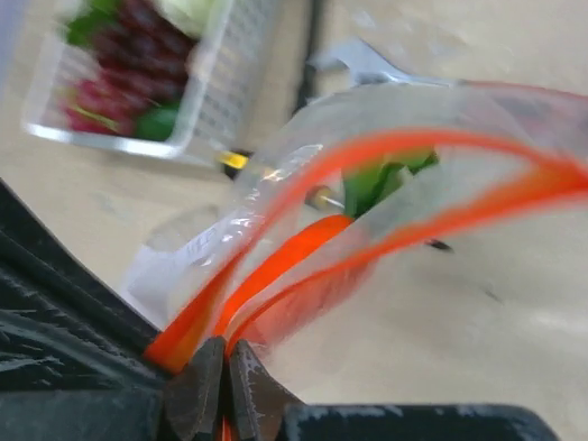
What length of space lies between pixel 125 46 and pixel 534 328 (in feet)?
1.38

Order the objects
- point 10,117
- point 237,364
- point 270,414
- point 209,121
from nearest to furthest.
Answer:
point 270,414, point 237,364, point 209,121, point 10,117

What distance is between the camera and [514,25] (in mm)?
377

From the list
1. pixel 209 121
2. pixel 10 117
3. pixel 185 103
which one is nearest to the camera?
pixel 209 121

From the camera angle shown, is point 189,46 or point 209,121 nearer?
point 209,121

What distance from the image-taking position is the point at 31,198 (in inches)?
22.55

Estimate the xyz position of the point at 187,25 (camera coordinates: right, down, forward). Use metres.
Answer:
(-0.097, -0.178, 0.434)

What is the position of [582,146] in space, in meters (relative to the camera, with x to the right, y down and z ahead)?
(0.183, -0.047, 0.334)

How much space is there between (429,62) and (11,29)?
61.4 centimetres

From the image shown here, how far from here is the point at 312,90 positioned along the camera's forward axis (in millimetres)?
430

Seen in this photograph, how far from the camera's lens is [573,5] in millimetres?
363

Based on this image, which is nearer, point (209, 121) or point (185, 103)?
point (209, 121)

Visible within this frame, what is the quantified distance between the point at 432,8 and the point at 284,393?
0.39 meters

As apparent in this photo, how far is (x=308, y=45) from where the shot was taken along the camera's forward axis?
438mm

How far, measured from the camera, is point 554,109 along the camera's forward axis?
1.130ft

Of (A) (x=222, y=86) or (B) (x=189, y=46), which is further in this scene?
(B) (x=189, y=46)

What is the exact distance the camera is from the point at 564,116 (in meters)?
0.34

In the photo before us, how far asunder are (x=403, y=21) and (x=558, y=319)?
25.4cm

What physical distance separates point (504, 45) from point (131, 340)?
36.4 cm

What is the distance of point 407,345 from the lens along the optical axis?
0.36 m

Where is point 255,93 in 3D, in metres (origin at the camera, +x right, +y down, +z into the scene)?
(-0.038, -0.120, 0.461)

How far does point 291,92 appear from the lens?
0.44m

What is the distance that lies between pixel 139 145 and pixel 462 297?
0.901 ft
